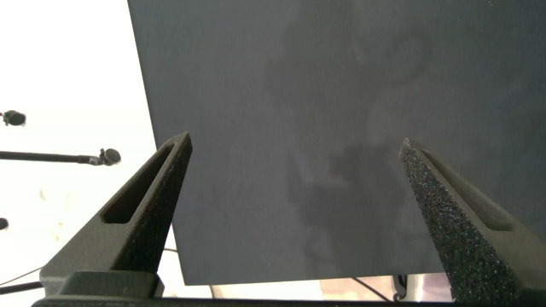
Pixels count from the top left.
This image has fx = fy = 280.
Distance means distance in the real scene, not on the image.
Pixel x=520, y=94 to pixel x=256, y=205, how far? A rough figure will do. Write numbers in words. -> Thirty-one centimetres.
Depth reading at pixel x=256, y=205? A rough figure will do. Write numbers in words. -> Thirty-six centimetres.
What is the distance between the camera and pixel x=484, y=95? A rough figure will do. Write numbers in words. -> Twenty-eight centimetres.
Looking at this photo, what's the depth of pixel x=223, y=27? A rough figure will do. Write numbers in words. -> Thirty-five centimetres.
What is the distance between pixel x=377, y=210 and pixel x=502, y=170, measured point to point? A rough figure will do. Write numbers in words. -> Thirteen centimetres.
